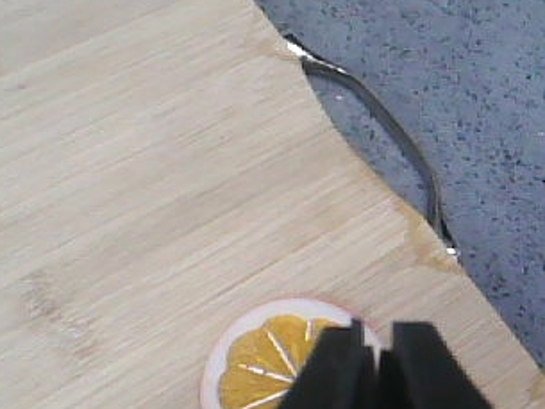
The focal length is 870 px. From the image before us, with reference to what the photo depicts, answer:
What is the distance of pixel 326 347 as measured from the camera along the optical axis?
11.7cm

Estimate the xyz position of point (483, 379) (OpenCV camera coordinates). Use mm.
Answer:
(65, 54, 267)

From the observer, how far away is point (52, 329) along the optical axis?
0.915ft

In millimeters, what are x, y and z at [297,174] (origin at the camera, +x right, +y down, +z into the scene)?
(9, -10, 303)

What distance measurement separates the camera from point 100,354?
0.275m

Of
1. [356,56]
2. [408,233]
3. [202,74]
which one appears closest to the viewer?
[408,233]

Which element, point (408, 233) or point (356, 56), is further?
point (356, 56)

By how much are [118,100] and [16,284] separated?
0.074 meters

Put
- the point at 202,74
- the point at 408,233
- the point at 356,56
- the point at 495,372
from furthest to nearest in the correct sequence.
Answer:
the point at 356,56 → the point at 202,74 → the point at 408,233 → the point at 495,372

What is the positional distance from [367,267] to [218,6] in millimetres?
121

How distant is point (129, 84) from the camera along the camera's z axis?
32.2 cm

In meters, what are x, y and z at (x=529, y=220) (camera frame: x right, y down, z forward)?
(0.093, 0.006, 0.311)

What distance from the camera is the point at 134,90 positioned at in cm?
32.0

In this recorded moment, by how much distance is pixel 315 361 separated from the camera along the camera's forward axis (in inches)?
4.42

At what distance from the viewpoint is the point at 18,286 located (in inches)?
11.26

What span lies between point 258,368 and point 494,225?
0.103 metres

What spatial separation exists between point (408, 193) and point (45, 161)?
125 millimetres

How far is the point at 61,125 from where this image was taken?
0.314 metres

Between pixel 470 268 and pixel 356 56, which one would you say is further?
pixel 356 56

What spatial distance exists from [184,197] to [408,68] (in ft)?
0.352

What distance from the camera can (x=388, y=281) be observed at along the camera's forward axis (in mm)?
283

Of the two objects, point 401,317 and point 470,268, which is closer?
point 401,317

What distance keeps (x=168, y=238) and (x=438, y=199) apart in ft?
0.313
